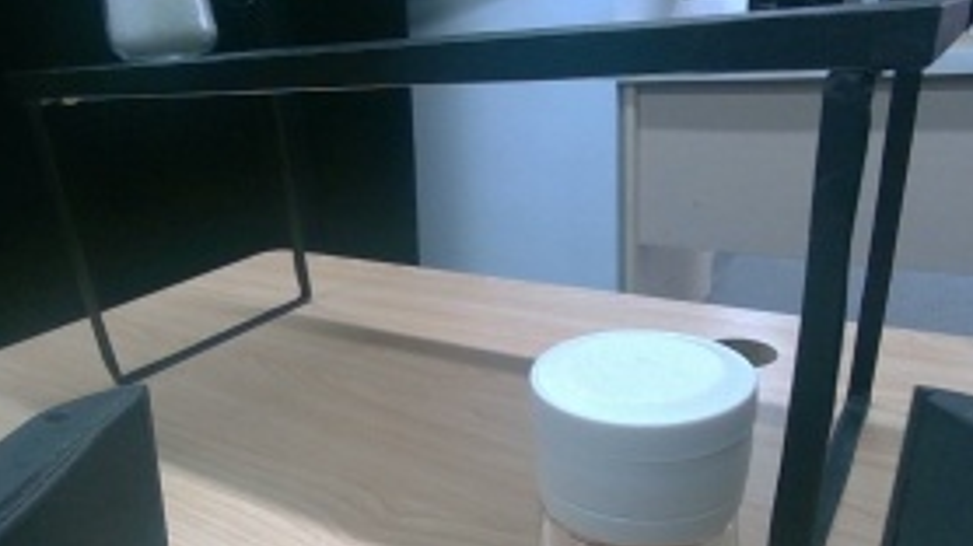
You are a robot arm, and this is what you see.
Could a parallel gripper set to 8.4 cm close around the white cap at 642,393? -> Yes.
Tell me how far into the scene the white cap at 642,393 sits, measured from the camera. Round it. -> 23 cm.
